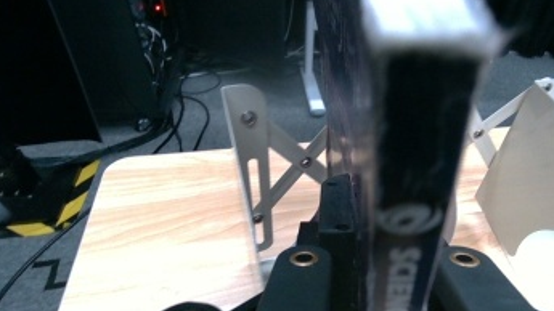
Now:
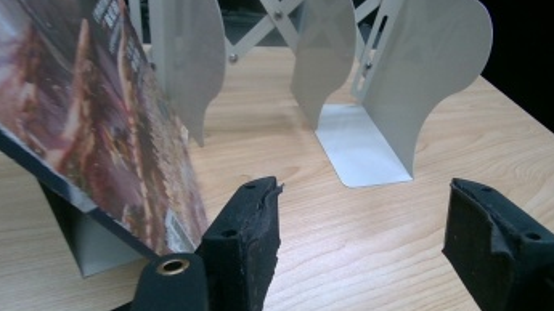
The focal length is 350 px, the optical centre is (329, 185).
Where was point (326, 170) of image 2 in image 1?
hidden
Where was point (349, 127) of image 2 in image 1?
[544, 241]
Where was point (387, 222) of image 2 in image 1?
out of view
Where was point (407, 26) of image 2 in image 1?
out of view
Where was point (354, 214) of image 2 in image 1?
out of view
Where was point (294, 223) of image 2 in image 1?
out of view
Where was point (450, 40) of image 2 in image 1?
out of view
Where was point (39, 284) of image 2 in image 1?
out of view
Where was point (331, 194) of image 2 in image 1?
out of view
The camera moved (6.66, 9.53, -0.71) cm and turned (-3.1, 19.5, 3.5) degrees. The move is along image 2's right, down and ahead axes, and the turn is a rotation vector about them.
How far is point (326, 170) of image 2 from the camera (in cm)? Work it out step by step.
Same point in image 1: hidden, so can't triangulate
Depth ≈ 35.0 cm
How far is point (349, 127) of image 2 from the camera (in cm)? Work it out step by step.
Same point in image 1: (544, 241)
Lens distortion: small
Corrected for the turn = (544, 241) rotated by (3.1, -19.5, -3.5) degrees = (405, 208)
Disparity in y = 208 − 127 = 81 px
Pixels from centre = 208 − 185 = 23 px
Depth = (focal length × move down − pixels from centre × move ahead) ÷ disparity = (350 × 9.53 − 23 × (-0.71)) ÷ 81 = (3335.5 − (-16.33)) ÷ 81 = 3351.83 ÷ 81 = 41.4 cm
